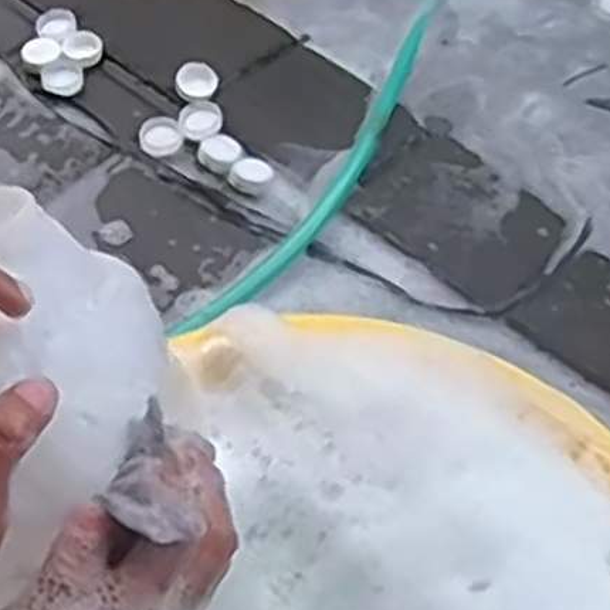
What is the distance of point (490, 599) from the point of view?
2.052 ft

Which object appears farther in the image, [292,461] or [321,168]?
[321,168]

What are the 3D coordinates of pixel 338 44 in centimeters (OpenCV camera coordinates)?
(4.1, -32.0, 118.8)

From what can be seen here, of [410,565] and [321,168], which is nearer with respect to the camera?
[410,565]

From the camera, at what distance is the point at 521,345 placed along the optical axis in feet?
3.045

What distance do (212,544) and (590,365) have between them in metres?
0.584

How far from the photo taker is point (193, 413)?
27.48 inches

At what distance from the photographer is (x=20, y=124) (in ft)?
3.414

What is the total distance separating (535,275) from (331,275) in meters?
0.199

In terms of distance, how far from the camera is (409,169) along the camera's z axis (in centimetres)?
104.9

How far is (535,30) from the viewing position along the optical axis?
123.4 centimetres

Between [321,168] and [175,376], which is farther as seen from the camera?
[321,168]

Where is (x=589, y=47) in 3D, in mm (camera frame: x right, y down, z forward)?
(352, -322, 1233)

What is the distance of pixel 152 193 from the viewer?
0.999 m

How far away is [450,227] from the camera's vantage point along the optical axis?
3.286ft

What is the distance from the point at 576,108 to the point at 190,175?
468 mm

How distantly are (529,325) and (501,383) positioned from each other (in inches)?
9.72

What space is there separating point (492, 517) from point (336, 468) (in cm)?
10.4

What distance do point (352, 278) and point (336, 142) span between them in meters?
0.186

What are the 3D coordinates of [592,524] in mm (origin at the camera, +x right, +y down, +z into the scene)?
(180, 137, 655)

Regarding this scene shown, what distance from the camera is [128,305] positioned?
512mm
